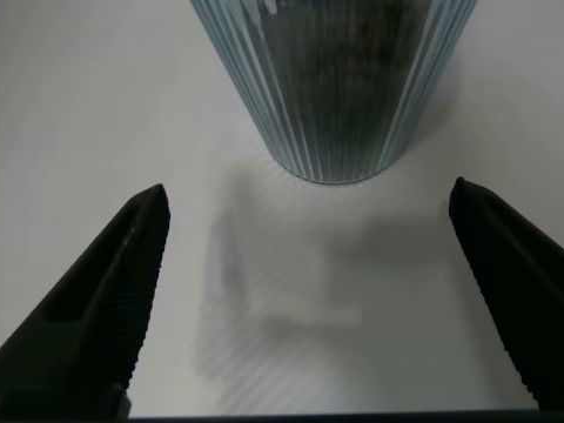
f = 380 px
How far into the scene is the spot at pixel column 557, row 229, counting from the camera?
15.3 cm.
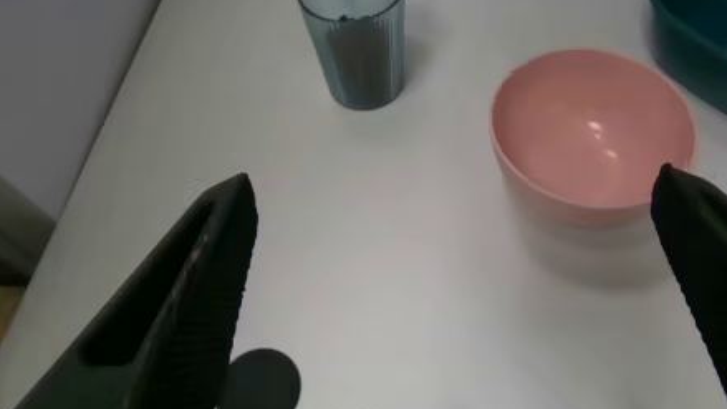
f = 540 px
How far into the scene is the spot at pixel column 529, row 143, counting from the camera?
42.7 cm.
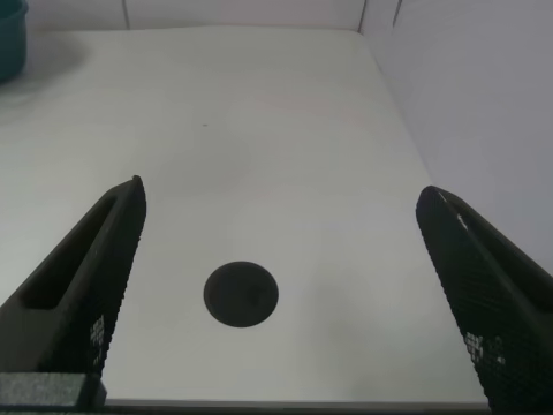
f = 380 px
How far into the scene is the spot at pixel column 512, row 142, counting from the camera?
28.8 cm.
